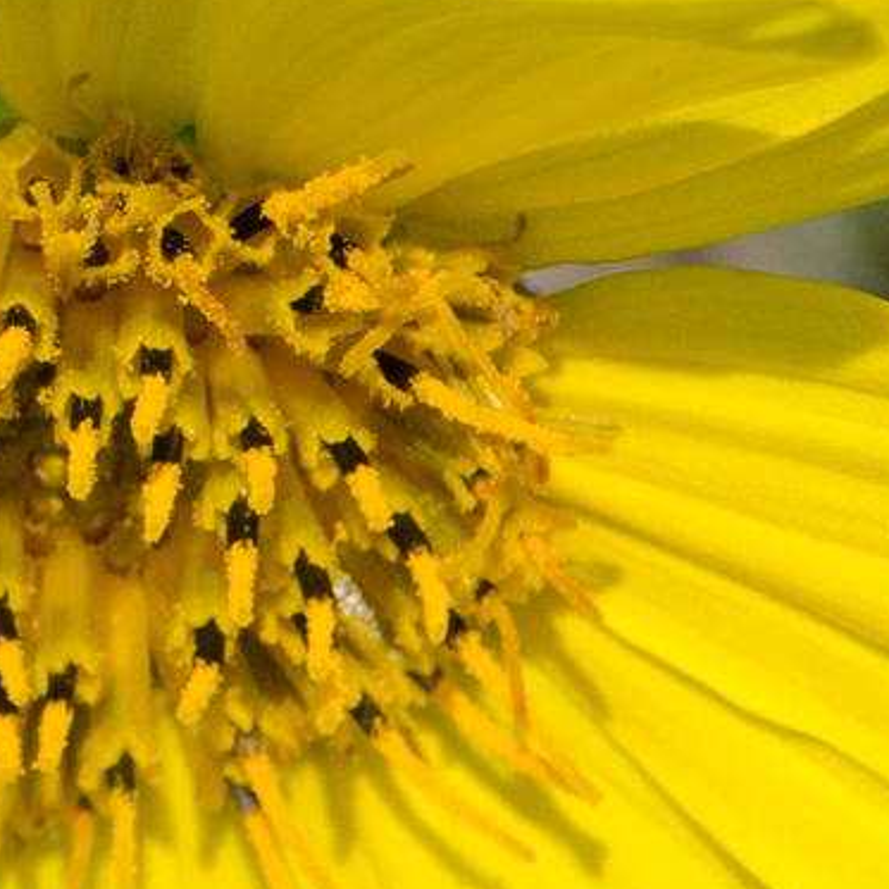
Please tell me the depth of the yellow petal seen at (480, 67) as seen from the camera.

3.8 centimetres

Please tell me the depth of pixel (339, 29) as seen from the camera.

3.8 centimetres

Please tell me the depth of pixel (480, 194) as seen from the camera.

4.3 centimetres

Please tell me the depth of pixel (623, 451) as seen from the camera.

4.7 centimetres

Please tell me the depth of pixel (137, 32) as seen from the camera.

4.0 centimetres

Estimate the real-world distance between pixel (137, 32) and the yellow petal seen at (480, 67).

0.6 centimetres

